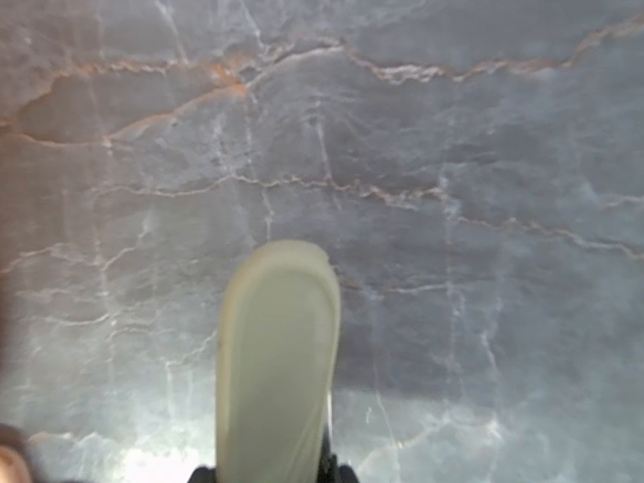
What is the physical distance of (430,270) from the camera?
11.0cm

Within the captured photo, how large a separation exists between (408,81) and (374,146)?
0.049 ft

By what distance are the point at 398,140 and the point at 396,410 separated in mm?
62

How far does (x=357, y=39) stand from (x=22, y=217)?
0.093 meters

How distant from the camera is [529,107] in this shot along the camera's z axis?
0.348 feet

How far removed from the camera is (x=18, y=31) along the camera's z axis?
0.100m

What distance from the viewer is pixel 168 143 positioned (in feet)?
0.343

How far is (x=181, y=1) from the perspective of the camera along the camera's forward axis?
0.330ft

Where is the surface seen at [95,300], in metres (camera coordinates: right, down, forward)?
(-0.059, 0.014, 0.109)

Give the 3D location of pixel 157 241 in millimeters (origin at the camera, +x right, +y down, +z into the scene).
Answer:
(-42, 0, 108)

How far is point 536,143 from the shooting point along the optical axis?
0.107 metres

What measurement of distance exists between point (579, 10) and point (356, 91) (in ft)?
0.160

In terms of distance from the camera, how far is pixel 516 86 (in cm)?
10.5

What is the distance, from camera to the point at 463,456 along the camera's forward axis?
0.117 metres

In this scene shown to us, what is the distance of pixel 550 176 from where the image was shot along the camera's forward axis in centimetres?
10.8

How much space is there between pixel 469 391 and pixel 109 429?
94 millimetres

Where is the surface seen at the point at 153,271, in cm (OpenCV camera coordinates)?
(-4.3, 0.7, 10.9)

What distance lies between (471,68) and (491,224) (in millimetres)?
33
